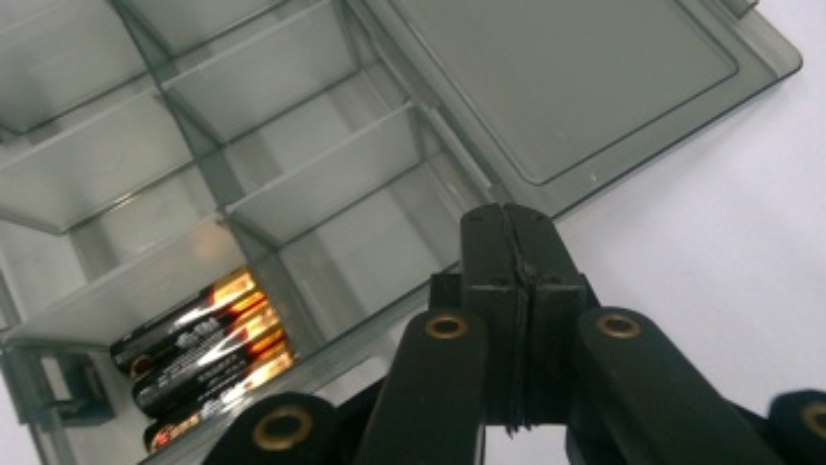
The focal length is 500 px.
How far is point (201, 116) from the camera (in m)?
0.171
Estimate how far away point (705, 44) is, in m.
0.205
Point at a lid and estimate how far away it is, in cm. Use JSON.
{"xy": [585, 44], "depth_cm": 20.6}
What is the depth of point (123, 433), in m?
0.161
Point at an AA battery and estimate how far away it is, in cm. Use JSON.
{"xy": [205, 316], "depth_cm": 16.0}
